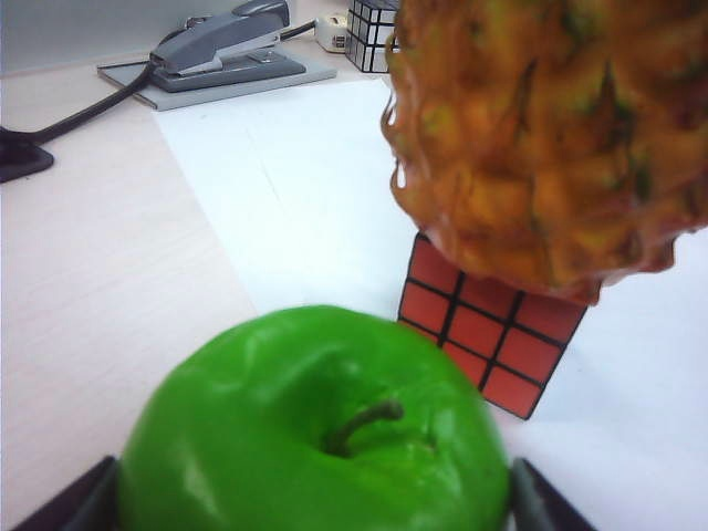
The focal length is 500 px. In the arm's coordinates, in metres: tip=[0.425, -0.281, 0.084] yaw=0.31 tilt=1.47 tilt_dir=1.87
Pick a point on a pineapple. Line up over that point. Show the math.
Pineapple: at (544, 126)
Spot straight below the gripper: (314, 467)
Gap right in the image: about 0.045 m
Gap up in the image: about 0.050 m
Image right, in the arm's axes = (cos(yaw), sin(yaw)) = (cos(0.31), sin(0.31)) = (0.952, 0.305)
Image up, in the arm's axes = (-sin(yaw), cos(yaw)) = (-0.305, 0.952)
Move = gap right * image right + gap up * image up = 0.045 * (0.952, 0.305) + 0.050 * (-0.305, 0.952) = (0.028, 0.061) m
Goal = tip + move = (0.425, -0.281) + (0.028, 0.061) = (0.453, -0.220) m
Length of the move = sqrt(0.028^2 + 0.061^2) = 0.067 m
Lined up before the move (within 0.02 m)? 0.067 >= 0.02, so no
